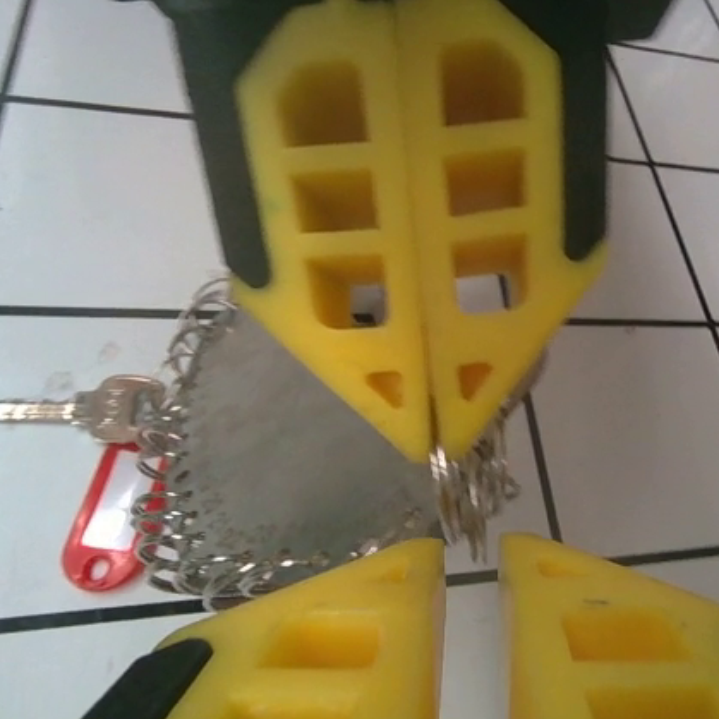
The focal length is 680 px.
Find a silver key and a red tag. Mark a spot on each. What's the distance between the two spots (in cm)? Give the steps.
Silver key: at (107, 412), depth ≈ 21.5 cm
Red tag: at (100, 551), depth ≈ 19.6 cm
Gap across the image ≈ 3.9 cm
Depth gap = 21.5 − 19.6 = 1.9 cm
Total distance = √(gap across the image² + depth gap²) = √(3.9² + 1.9²) = 4.3 cm
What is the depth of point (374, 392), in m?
0.094
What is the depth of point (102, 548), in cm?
19.7
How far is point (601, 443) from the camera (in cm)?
26.3
